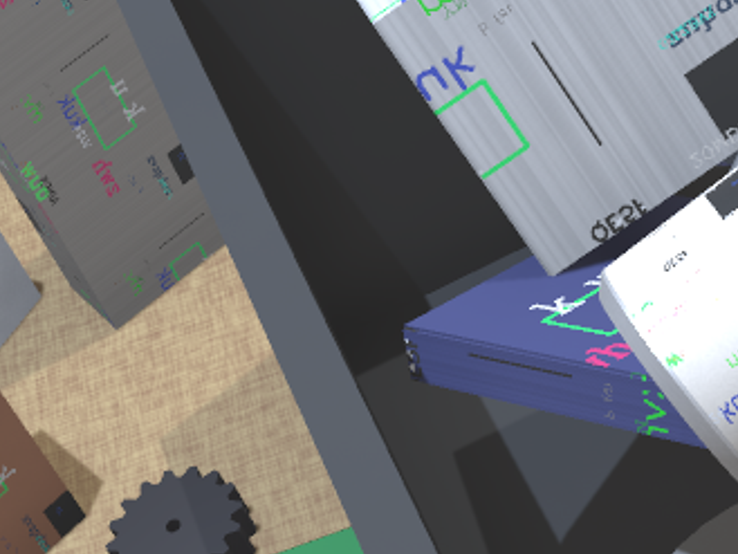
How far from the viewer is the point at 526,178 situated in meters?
0.602

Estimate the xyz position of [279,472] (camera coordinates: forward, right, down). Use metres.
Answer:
(0.738, -0.032, 0.070)

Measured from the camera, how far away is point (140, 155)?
0.777m

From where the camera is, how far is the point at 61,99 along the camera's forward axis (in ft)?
2.438

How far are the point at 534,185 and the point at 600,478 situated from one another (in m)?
0.131

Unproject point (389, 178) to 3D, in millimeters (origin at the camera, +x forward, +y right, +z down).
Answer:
(727, 7, -35)

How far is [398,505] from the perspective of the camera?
42.8 centimetres

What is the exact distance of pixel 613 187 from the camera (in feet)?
1.992

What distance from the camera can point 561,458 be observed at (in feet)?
2.297

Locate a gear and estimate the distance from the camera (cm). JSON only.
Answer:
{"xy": [182, 539], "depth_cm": 71.0}

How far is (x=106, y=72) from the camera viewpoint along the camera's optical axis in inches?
29.52

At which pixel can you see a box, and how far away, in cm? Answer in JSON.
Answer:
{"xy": [50, 66], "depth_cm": 73.3}

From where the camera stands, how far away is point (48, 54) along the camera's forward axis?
73.1cm
